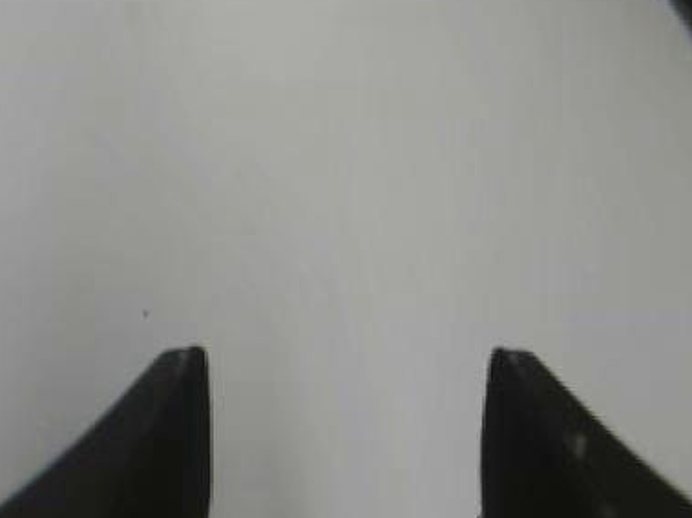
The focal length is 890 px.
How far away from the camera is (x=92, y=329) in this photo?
0.967 ft

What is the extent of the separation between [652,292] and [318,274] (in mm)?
115

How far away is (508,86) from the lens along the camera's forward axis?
0.343 meters

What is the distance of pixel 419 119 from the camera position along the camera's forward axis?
0.335 meters

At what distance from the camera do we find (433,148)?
330 mm

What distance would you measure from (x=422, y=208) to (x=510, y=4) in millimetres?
103

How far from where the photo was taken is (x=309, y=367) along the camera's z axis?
0.965ft

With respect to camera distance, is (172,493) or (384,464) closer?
(172,493)

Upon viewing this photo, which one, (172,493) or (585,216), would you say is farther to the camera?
(585,216)

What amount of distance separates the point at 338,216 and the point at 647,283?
0.109 meters

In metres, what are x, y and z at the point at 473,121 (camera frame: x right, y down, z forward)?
(0.048, -0.052, 0.336)

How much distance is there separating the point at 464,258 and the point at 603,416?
6.8cm

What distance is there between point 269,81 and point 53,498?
10.60 inches

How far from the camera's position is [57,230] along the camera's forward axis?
30.8 cm

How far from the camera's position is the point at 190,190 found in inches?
12.47

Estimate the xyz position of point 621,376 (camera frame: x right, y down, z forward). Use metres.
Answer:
(0.090, 0.038, 0.300)

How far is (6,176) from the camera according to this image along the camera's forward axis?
31.5 centimetres

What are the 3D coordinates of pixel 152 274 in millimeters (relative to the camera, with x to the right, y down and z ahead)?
(-65, 5, 303)

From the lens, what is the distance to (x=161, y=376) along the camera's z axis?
0.355 ft

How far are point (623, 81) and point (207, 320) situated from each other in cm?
18.5

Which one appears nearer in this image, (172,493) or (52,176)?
(172,493)
